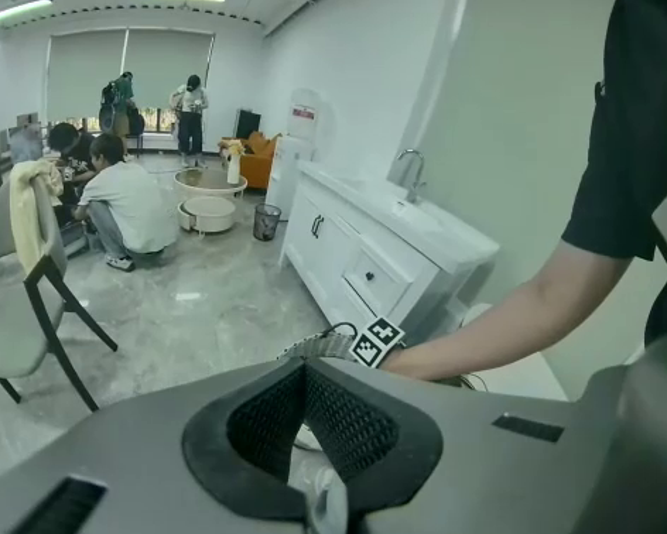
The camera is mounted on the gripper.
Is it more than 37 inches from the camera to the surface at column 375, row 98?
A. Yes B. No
A
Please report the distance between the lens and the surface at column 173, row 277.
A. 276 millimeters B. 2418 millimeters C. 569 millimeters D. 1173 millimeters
D
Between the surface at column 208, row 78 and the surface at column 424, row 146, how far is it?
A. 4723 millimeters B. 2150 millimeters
A
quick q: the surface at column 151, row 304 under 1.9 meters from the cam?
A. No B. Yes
B
